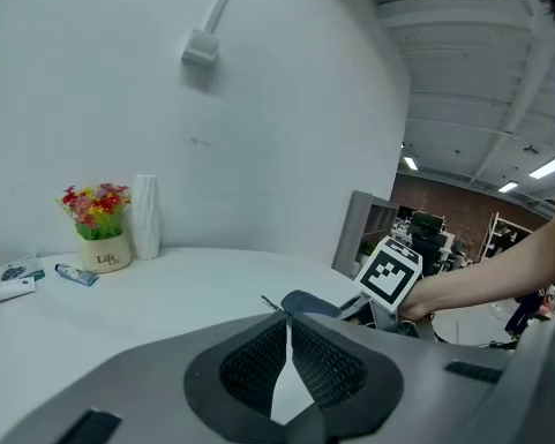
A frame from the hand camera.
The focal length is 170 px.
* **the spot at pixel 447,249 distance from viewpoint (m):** 2.435
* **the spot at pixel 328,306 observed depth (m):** 0.282
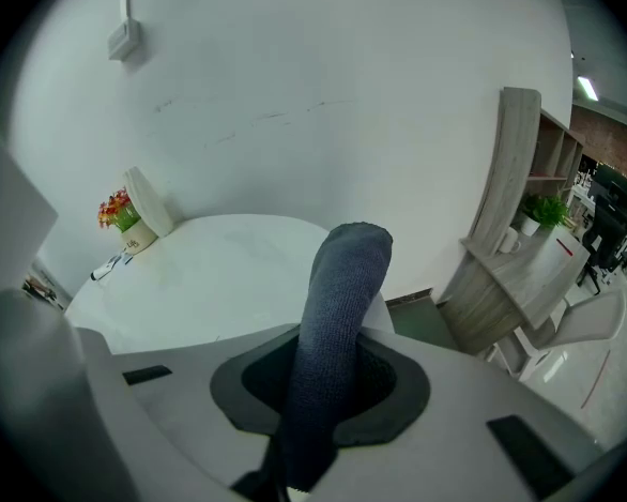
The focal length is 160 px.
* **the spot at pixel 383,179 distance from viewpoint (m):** 0.390
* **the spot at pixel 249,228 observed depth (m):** 0.290
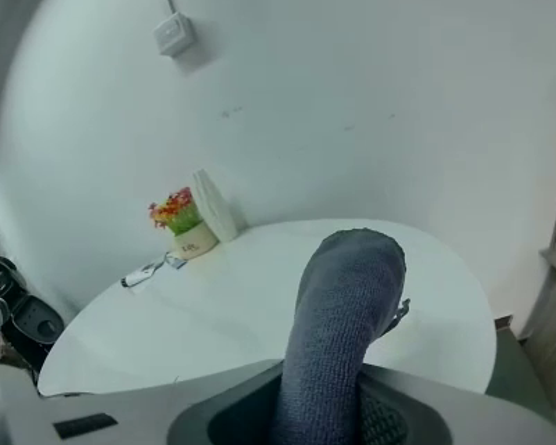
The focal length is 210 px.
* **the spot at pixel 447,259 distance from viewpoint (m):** 0.215
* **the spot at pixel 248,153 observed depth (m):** 0.567
